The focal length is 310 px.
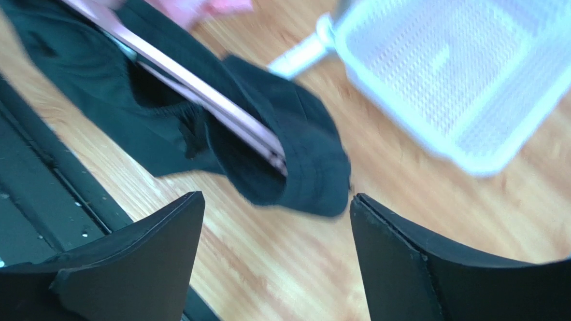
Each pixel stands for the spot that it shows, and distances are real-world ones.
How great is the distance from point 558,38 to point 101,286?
26.21 inches

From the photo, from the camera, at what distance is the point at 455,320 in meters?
0.063

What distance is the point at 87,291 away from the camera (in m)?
0.060

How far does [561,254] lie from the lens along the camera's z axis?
478 millimetres

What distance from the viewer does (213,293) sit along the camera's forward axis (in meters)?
0.421

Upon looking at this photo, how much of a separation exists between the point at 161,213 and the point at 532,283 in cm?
10.5

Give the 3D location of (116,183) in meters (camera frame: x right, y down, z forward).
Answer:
(-0.241, 0.032, 0.435)

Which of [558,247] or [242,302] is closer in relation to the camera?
[242,302]

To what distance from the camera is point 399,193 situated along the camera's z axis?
1.546 ft

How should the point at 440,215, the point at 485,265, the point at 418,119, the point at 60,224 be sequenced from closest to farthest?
the point at 485,265 → the point at 418,119 → the point at 60,224 → the point at 440,215

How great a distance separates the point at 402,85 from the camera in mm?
498

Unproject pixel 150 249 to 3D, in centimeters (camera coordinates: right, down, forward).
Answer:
(-3.9, 2.6, 8.9)

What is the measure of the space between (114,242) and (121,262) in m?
0.015

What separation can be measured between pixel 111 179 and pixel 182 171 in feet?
0.341

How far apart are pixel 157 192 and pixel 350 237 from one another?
0.285 metres

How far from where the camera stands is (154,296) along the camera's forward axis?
3.60 inches

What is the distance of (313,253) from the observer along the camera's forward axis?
44.3 centimetres

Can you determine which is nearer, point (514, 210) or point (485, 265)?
point (485, 265)

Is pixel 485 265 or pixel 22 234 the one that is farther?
pixel 22 234

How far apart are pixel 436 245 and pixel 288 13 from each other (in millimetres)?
503

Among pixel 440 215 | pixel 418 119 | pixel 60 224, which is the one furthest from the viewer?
pixel 440 215

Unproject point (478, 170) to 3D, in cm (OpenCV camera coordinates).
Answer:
(23.2, 1.2, 37.8)

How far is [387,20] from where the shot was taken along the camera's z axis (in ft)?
1.566
